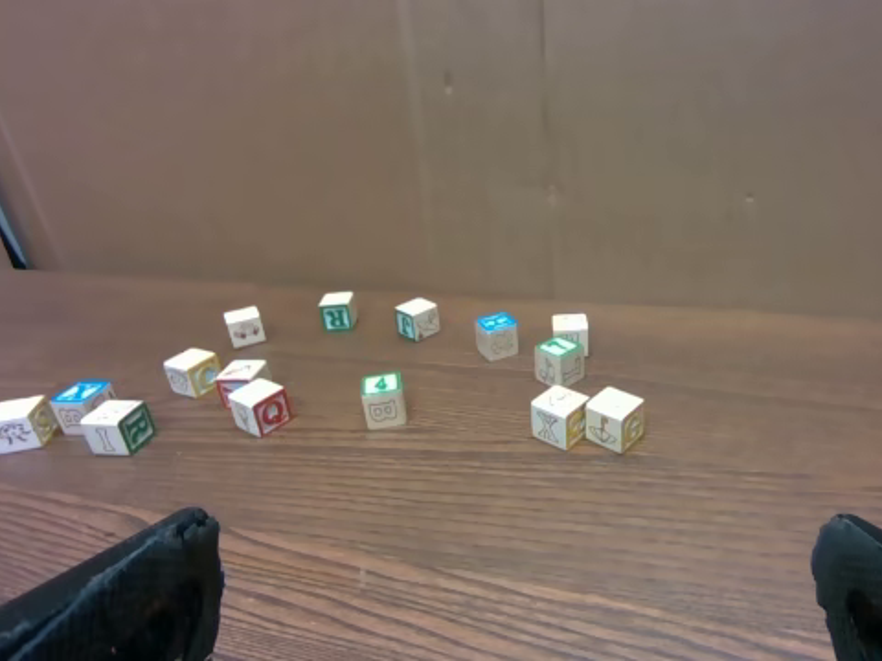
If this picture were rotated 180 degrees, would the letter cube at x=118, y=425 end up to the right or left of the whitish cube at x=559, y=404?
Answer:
Right.
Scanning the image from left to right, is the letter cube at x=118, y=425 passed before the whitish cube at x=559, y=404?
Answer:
Yes.
